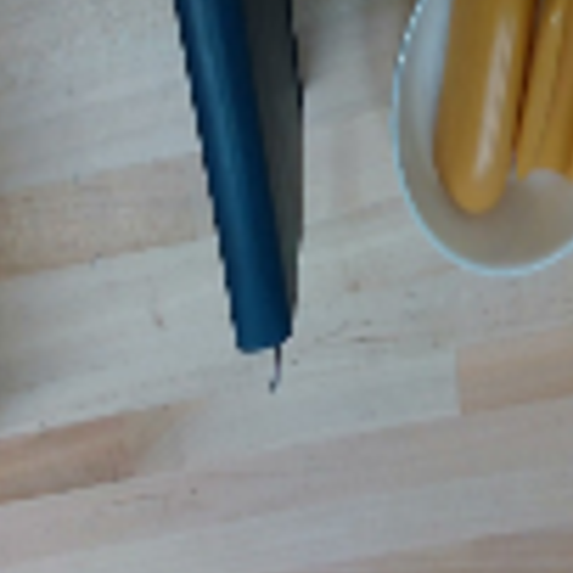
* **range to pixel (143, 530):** 0.423 m.
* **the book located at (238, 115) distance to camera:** 0.150 m.
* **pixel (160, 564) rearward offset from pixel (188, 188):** 0.087 m.
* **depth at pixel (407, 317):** 0.361 m.
